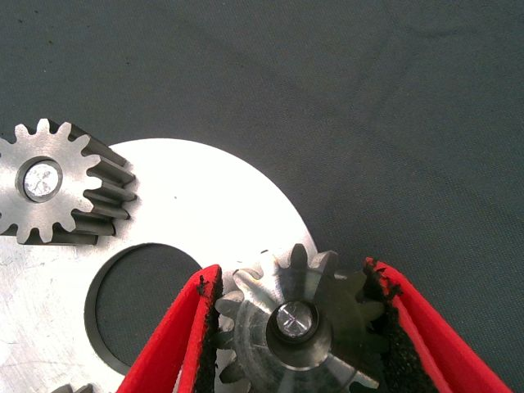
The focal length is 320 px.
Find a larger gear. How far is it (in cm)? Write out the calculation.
Pixel: (300, 337)
Opposite edges: (229, 318), (376, 318)
Apparent size = 376 − 229 = 147 px
Actual size ≈ 3.7 cm
Depth = focal length × actual size ÷ apparent size = 320 × 3.7 ÷ 147 = 8.1 cm
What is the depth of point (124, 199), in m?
0.126
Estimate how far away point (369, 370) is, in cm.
7.3
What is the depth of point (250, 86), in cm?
15.0
